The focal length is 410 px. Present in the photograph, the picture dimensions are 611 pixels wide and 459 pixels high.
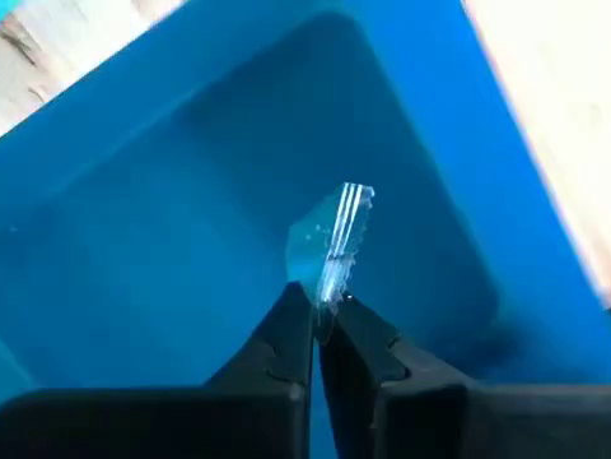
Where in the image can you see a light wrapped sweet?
(330,242)

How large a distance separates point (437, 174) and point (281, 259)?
0.082 metres

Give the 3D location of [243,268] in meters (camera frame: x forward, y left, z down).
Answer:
(0.201, 0.030, 0.019)

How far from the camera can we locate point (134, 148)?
0.185 meters

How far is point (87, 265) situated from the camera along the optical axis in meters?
0.199

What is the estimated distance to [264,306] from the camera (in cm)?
20.6

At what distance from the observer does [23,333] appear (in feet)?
0.681

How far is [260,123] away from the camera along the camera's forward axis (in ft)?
0.604

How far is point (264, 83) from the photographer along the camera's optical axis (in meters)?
0.180

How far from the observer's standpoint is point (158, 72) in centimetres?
14.7

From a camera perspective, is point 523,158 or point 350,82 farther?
point 350,82

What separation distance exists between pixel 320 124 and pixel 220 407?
6.42 inches

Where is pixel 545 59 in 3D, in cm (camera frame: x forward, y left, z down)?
(18.1, -10.2, -7.3)

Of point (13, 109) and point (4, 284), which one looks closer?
point (13, 109)

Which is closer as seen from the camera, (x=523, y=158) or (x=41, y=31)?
(x=523, y=158)

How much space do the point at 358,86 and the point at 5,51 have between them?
0.515 ft

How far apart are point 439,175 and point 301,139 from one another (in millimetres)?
65

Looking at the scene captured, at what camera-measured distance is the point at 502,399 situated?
0.036m
